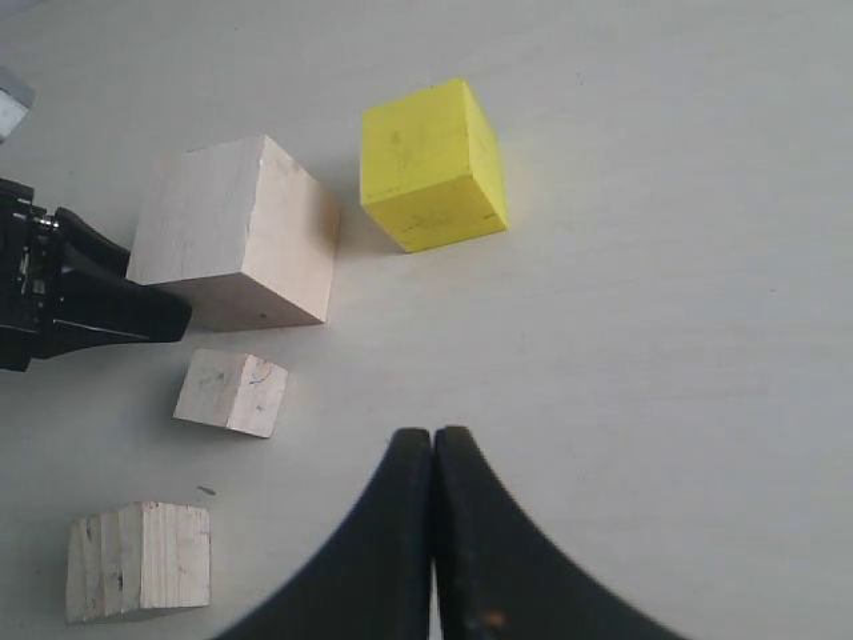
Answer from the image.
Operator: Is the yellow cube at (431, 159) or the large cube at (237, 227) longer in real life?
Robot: large cube
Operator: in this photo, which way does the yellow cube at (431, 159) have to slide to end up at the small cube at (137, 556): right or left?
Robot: left
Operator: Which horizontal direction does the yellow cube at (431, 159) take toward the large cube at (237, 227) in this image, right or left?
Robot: left
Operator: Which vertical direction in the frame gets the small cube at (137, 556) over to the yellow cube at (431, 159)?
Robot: up
